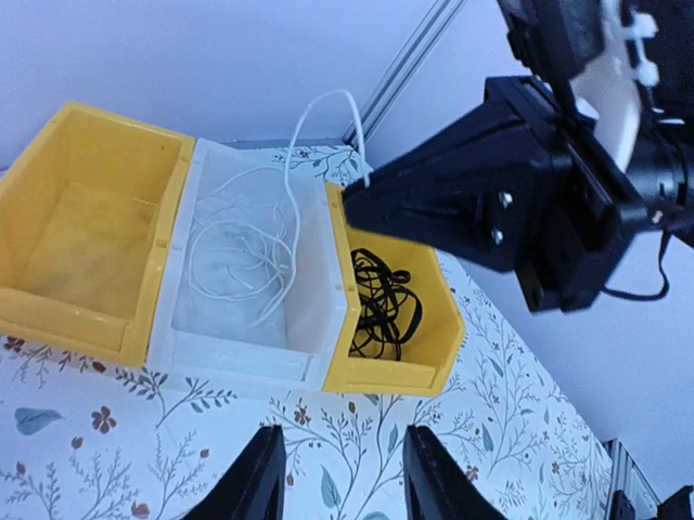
**with the floral cloth at (x=106, y=441) stationary, does the gripper need to move left to line up with it?
A: Yes
B: No**
A

**From the camera's point of view, does the floral cloth at (x=106, y=441) need to move closer or farther to get to the end yellow bin at (x=90, y=195)?
A: farther
B: closer**
A

**Left or right: which lateral move takes the gripper away from the end yellow bin at (x=90, y=195)?
A: right
B: left**
A

**To reach the floral cloth at (x=106, y=441), which vertical direction in the picture must the end yellow bin at (x=90, y=195) travel?
A: down
B: up**
A

